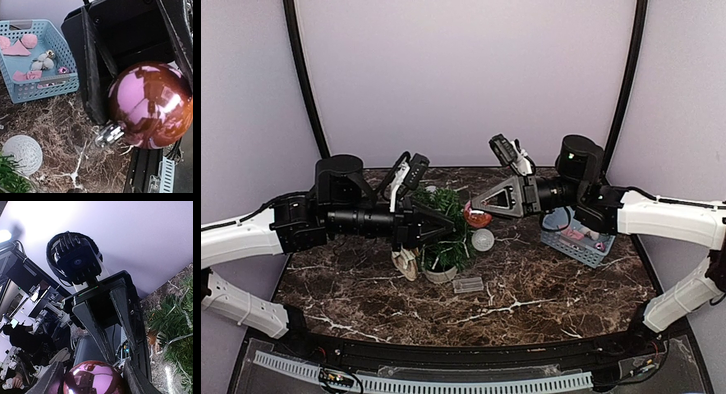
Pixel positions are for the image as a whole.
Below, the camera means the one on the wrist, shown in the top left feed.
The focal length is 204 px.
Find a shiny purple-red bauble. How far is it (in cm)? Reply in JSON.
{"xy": [151, 105], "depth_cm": 8.9}
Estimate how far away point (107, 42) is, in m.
0.15
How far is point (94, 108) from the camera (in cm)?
9.6
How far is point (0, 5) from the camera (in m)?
0.78
